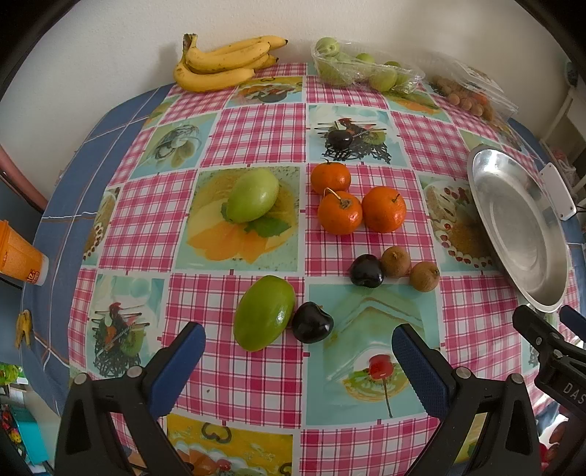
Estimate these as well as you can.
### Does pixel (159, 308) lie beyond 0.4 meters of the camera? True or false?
False

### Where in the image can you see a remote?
No remote visible

